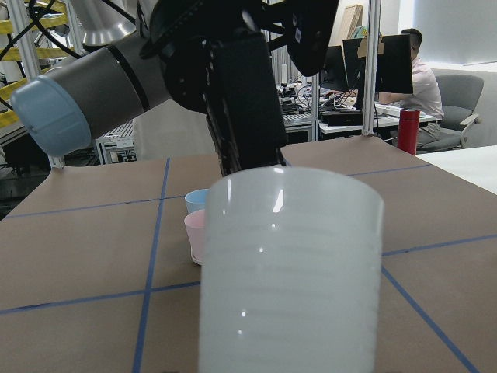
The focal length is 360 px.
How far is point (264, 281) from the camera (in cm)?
12.7
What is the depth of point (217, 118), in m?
0.26
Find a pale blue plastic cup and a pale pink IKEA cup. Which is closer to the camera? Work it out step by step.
Pale blue plastic cup: pixel (196, 198), depth ≈ 77.3 cm
Pale pink IKEA cup: pixel (196, 219), depth ≈ 68.0 cm
Comparison: 68.0 < 77.3
Closer: pale pink IKEA cup
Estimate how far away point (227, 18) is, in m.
0.25
